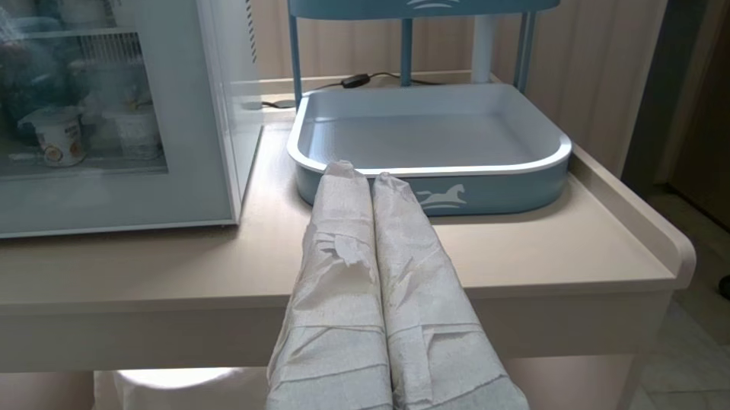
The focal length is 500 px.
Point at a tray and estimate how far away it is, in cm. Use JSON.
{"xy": [461, 139], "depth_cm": 74.7}
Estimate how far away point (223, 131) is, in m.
0.494
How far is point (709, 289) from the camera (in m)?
1.718
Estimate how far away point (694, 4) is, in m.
1.918
